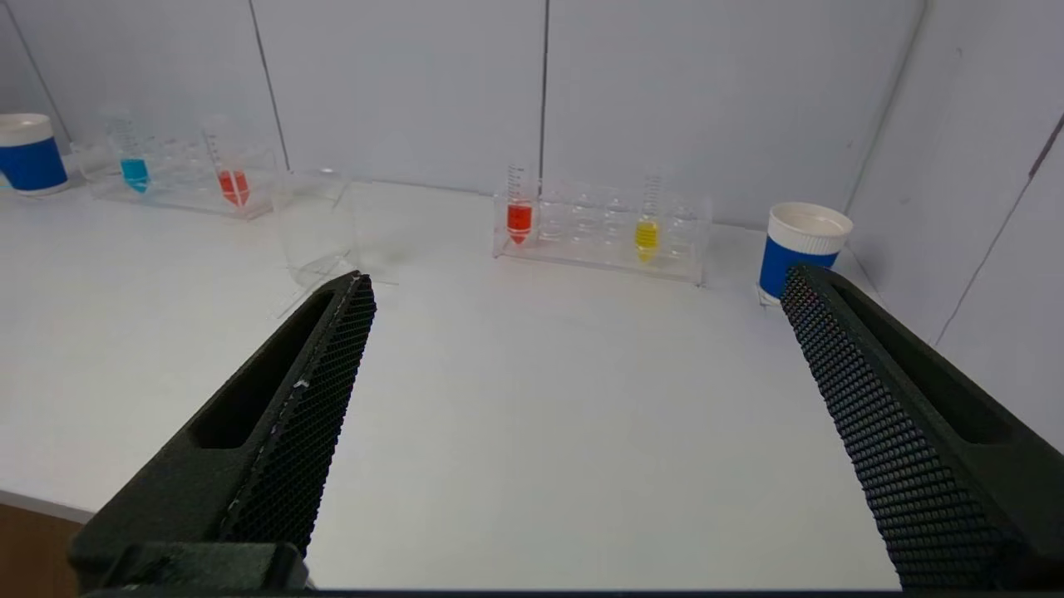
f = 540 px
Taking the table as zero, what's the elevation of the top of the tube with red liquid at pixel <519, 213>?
~7.9 centimeters
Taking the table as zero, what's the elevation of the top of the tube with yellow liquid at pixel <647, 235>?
~5.7 centimeters
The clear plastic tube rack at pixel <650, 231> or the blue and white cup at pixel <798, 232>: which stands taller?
the blue and white cup
